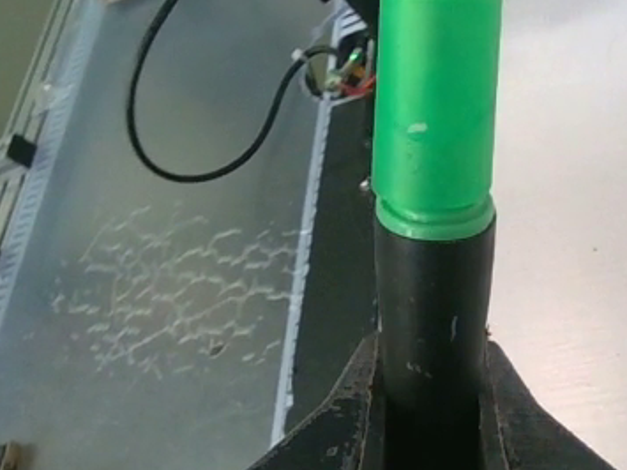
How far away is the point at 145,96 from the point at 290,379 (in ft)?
1.233

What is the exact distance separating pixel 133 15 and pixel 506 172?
53.3 cm

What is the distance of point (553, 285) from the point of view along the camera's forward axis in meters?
0.382

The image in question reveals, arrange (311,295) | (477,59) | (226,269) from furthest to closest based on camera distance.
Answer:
(226,269) → (311,295) → (477,59)

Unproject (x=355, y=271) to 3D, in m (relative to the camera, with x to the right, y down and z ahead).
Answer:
(0.028, 0.022, 0.469)

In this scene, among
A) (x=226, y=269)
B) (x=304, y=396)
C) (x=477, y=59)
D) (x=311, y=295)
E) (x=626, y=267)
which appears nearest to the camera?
(x=477, y=59)

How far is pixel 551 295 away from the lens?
1.249 ft

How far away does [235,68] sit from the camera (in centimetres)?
66.8

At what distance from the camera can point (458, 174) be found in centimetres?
9.1

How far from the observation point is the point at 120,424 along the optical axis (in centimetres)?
54.3

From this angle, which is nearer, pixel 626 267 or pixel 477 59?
pixel 477 59

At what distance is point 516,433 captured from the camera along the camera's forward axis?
0.303 feet

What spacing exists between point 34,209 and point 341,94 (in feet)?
1.172

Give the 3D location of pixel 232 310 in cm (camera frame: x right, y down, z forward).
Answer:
(-5.2, 5.1, 52.6)

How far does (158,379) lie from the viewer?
541 mm

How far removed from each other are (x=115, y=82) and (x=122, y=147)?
0.100 metres

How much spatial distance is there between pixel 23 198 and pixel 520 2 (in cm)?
52.0

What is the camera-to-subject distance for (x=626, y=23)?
43.2 centimetres

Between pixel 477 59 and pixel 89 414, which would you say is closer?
pixel 477 59

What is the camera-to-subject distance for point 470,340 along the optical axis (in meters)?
0.101

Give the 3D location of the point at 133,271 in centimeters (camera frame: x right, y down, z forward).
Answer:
(-13.5, 2.9, 62.0)

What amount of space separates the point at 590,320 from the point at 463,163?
298 mm

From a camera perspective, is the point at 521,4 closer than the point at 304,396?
No
